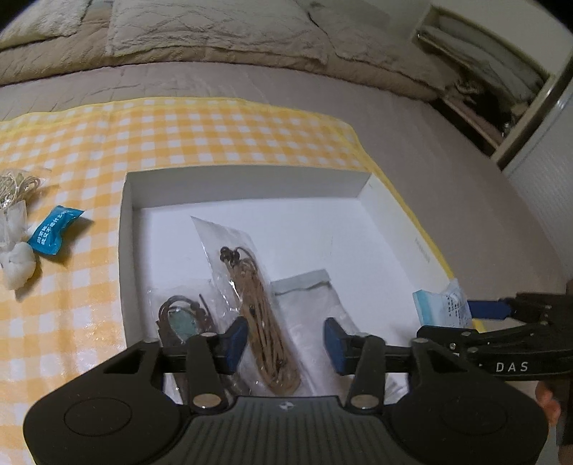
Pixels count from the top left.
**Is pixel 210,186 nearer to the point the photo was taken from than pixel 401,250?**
yes

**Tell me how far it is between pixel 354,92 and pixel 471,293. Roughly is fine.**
73 cm

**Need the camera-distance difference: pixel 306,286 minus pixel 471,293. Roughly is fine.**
-11 cm

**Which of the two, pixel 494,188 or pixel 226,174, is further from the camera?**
pixel 494,188

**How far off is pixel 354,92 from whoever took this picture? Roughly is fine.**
74 cm

